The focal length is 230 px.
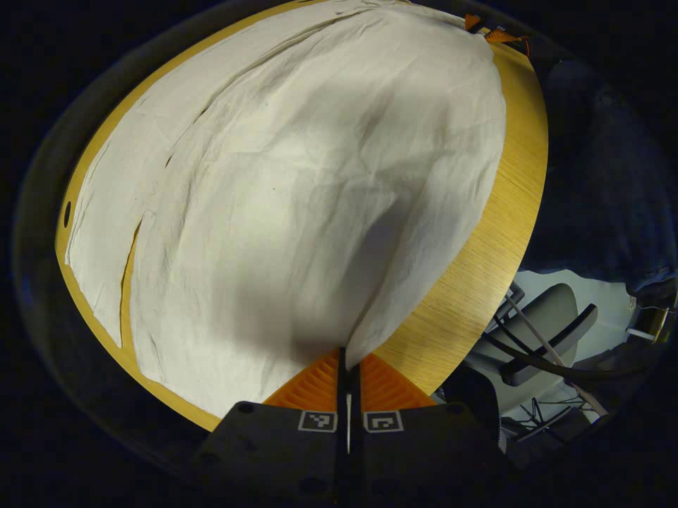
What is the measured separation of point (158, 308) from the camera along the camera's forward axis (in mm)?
139

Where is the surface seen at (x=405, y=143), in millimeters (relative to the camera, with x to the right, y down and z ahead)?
(40, -78, 120)

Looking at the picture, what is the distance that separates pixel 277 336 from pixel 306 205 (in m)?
0.095

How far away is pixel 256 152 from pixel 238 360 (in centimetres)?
16.6

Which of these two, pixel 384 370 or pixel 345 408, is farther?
pixel 384 370

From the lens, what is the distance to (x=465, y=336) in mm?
124

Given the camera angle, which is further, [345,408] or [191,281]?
[191,281]

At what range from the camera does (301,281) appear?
0.130 meters

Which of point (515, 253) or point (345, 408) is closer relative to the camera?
point (345, 408)

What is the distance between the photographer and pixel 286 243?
13.0cm

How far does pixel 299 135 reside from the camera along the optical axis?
12.5cm

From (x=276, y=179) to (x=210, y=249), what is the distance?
67mm

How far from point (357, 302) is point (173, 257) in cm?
13.7

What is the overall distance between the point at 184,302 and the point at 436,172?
199 millimetres

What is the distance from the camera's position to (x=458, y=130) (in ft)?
0.377

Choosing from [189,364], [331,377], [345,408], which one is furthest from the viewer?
[189,364]

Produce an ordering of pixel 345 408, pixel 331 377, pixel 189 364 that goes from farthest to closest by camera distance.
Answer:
1. pixel 189 364
2. pixel 331 377
3. pixel 345 408

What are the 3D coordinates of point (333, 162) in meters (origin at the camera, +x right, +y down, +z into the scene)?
(-0.004, -0.062, 0.125)

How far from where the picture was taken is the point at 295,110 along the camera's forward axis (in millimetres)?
125

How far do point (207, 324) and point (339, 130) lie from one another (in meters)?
0.176

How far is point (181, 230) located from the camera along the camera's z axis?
0.133 meters

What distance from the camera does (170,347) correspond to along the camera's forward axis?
143 millimetres

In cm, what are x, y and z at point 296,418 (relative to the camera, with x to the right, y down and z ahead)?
(-1.7, 7.0, 6.2)
